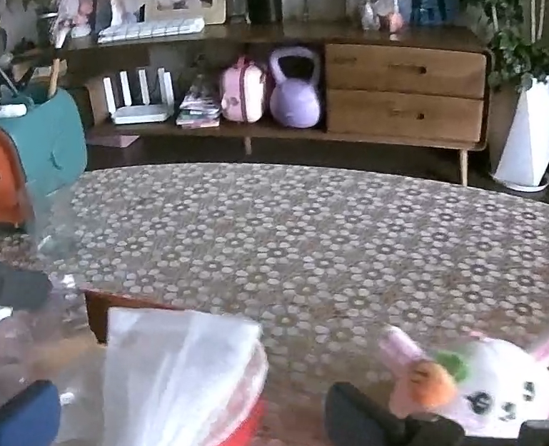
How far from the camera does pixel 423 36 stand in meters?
1.587

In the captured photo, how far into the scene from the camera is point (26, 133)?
528 millimetres

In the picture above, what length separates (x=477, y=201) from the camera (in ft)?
2.007

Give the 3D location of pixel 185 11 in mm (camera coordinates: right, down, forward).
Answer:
(-309, -795, 1863)

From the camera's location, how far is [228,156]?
1922 millimetres

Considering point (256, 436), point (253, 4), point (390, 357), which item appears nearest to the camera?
point (390, 357)

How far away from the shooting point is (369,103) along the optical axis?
1617 mm

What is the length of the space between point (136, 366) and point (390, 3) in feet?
5.129

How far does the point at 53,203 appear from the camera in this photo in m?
0.548

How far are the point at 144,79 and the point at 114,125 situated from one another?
0.676 feet

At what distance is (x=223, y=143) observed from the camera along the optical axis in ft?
6.521

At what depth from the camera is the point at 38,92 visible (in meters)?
0.604

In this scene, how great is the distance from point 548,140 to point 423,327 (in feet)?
4.727

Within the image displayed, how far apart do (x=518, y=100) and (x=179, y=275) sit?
1371 mm

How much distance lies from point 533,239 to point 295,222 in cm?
26.8

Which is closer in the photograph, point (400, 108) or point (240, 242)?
point (240, 242)

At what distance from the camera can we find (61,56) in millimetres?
1817

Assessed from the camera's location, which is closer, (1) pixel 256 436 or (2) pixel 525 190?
(1) pixel 256 436

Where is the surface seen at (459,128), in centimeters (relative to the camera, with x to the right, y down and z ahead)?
(58.8, -30.3, 159.5)

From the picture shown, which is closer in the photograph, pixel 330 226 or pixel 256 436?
pixel 256 436

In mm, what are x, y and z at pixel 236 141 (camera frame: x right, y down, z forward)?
(-139, -308, 1996)

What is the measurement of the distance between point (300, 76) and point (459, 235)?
125.2 cm

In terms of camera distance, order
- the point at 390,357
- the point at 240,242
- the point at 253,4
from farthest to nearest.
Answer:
the point at 253,4 → the point at 240,242 → the point at 390,357
